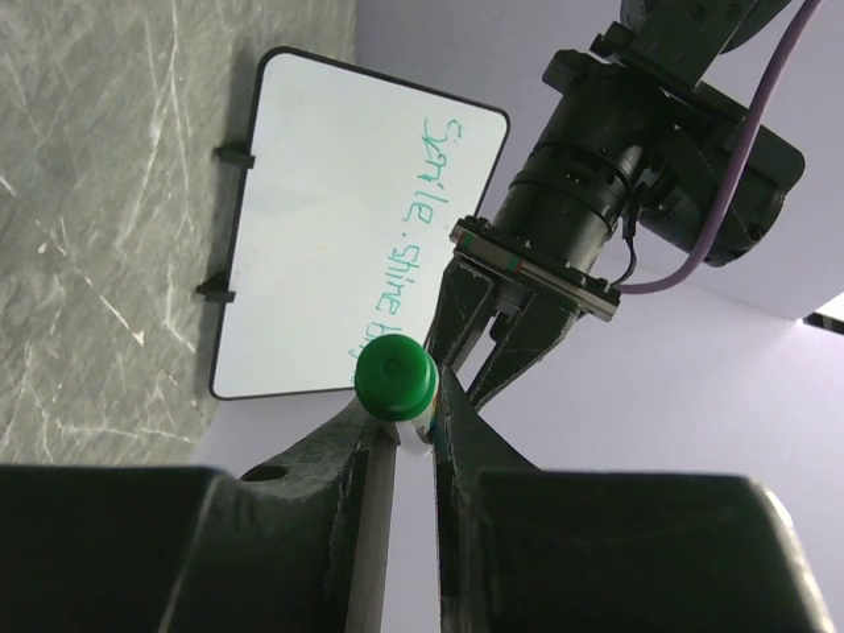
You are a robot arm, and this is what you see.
Depth comparison between the small green cap at 397,372 and the board at 367,170: which is farther? Answer in JSON. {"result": "board"}
Does the small green cap at 397,372 fit in 30mm of space side to side? Answer in JSON. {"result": true}
